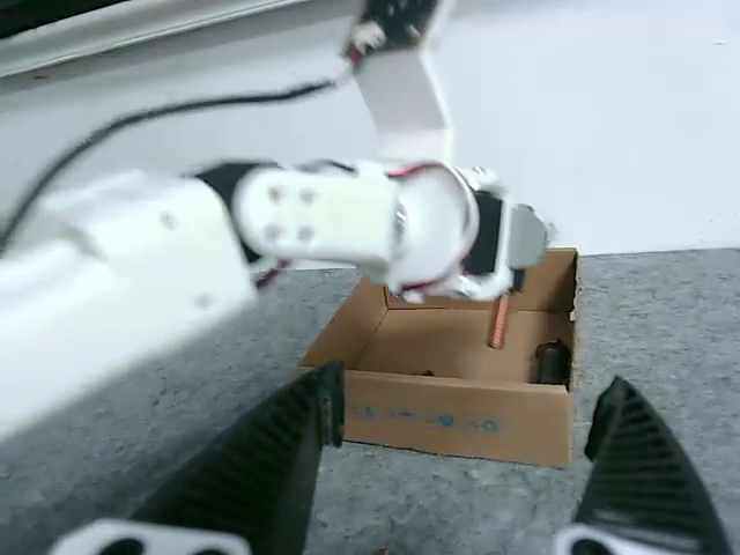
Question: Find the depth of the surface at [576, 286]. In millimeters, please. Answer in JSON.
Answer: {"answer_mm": 340}

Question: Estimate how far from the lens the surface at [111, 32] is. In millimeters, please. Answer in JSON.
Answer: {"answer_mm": 447}

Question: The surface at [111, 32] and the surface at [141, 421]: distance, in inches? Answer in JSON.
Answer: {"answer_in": 12.9}

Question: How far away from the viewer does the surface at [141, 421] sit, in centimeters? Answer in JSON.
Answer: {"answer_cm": 36.9}

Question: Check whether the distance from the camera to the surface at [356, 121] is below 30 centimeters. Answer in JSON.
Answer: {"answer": false}

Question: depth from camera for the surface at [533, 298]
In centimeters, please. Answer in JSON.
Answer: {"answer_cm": 38.6}

